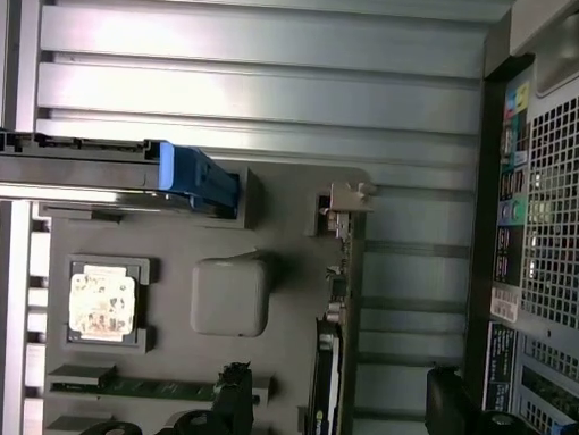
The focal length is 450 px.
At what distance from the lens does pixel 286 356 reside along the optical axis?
309 mm

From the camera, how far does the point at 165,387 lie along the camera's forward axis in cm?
29.9

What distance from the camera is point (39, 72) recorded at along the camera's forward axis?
33.0cm

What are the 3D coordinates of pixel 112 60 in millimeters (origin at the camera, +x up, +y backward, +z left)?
(110, -328, 124)

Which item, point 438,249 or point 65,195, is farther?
point 438,249

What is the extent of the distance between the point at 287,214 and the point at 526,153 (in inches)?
6.11

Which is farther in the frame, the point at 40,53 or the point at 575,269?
the point at 40,53

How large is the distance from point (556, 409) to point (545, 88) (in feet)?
0.589

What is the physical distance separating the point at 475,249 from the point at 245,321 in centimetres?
18.8

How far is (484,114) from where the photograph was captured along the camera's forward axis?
29.5 centimetres

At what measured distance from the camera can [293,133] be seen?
0.319m

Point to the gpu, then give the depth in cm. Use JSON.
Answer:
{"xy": [333, 351], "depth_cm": 23.2}

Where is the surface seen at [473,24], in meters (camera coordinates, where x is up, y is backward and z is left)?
(0.135, -0.312, -0.129)

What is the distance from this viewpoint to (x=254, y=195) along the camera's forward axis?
29.7 cm

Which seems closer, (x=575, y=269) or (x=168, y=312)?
(x=575, y=269)

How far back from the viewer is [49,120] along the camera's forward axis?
32.9cm

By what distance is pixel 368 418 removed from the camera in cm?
31.0

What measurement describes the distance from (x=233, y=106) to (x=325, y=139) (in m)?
0.069
